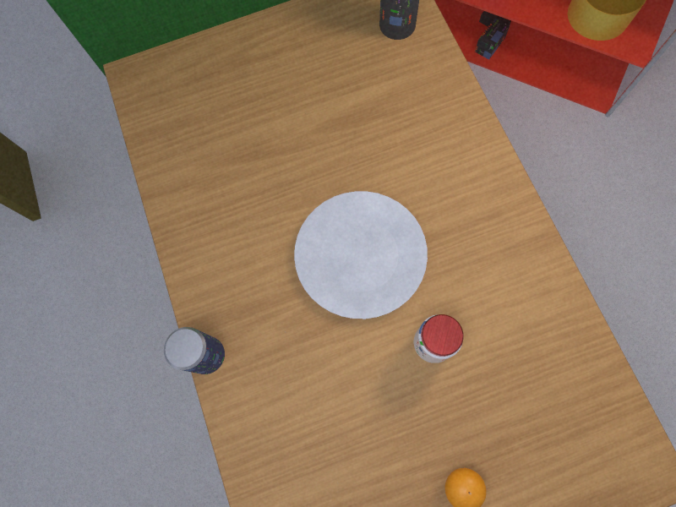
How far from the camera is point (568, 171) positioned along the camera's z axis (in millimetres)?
1842

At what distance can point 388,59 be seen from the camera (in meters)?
1.068

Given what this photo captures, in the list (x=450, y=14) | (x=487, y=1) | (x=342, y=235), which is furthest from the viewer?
(x=450, y=14)

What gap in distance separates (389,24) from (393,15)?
29 millimetres

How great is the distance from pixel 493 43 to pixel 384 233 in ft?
4.260

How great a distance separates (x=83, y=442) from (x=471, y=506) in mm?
1358

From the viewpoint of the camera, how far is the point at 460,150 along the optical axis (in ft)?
3.291

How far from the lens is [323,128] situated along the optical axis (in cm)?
103.0

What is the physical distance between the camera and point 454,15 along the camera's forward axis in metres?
2.038

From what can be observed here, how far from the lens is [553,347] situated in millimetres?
891

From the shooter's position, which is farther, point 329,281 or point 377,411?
point 329,281

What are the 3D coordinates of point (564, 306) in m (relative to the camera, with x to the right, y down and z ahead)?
(0.397, 0.092, 0.910)

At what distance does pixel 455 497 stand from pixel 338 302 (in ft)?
1.176

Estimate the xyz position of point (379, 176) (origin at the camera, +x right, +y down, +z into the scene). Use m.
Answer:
(0.080, -0.148, 0.996)

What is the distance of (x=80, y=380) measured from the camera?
171.4 centimetres

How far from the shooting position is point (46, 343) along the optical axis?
5.755ft

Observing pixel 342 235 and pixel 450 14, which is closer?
pixel 342 235

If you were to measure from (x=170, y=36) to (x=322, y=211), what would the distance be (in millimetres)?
514

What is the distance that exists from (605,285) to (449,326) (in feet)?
3.827

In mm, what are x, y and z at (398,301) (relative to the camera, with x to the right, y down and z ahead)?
(106, 84, 910)

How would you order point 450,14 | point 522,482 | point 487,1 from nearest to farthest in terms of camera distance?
1. point 522,482
2. point 487,1
3. point 450,14

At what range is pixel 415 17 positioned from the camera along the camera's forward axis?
104.2 cm
